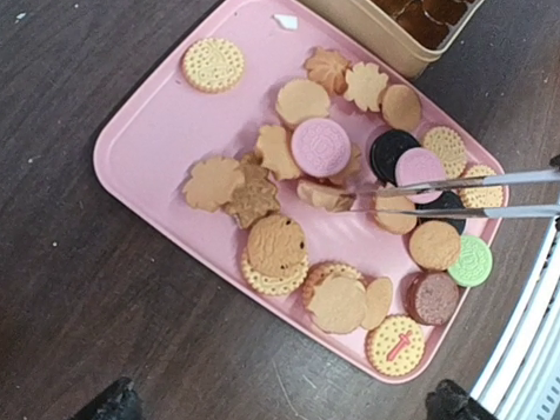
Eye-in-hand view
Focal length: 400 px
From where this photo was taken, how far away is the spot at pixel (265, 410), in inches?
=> 10.6in
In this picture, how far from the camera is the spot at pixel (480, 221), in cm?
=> 32.4cm
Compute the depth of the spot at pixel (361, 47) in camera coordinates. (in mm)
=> 314mm
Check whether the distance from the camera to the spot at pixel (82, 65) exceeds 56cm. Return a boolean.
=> false
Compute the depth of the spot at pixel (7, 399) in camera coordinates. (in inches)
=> 9.1in
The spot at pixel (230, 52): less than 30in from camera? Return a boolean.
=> true
